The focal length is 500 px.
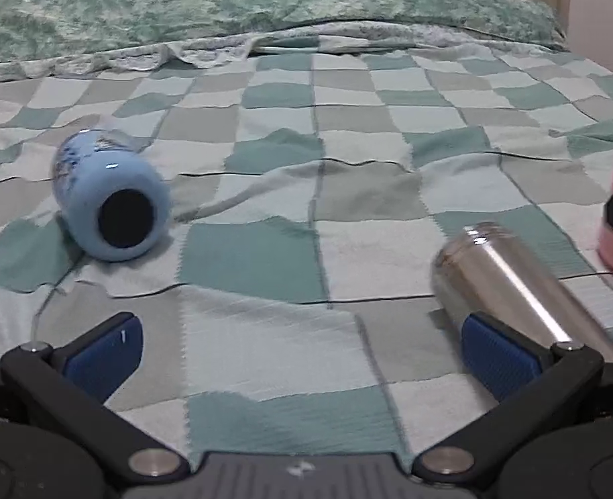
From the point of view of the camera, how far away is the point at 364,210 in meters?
0.42

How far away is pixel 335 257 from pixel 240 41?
0.73 m

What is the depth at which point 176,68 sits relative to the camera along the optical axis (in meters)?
0.91

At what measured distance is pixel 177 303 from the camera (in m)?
0.32

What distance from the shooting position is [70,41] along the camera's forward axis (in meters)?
0.97

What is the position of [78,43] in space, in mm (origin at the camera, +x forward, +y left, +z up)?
(966, 512, 444)

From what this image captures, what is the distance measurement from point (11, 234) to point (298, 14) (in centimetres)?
80.9

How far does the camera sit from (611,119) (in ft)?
1.99

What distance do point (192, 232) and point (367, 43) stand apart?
2.335ft

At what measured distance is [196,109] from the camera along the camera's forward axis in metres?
0.66

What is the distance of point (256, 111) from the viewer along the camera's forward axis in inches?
25.47

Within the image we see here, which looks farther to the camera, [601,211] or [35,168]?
[35,168]

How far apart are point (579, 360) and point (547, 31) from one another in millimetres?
1265

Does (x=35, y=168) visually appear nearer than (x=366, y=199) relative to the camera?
No

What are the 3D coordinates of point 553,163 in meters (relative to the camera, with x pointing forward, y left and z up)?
(0.494, -0.270, 0.088)

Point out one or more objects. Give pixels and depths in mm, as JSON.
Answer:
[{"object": "light blue cup", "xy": [115, 201], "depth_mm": 339}, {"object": "green patterned duvet", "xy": [239, 13], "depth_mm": 988}, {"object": "steel cup", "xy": [520, 289], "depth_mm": 232}]

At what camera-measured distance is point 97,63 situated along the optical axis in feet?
2.90
